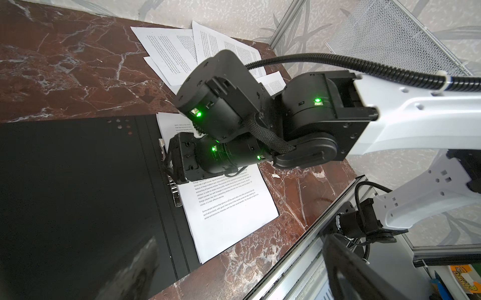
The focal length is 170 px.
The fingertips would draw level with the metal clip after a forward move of 0.188 m.
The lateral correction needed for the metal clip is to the left.
